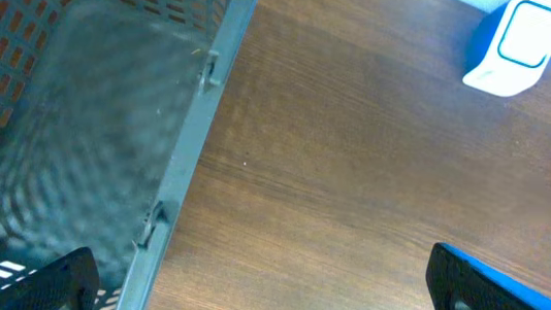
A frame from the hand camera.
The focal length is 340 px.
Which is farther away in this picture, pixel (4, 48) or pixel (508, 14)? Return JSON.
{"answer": "pixel (508, 14)"}
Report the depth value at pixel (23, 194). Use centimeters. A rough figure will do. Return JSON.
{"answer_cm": 44}
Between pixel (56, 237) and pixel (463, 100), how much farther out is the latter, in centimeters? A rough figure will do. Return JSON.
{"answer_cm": 11}
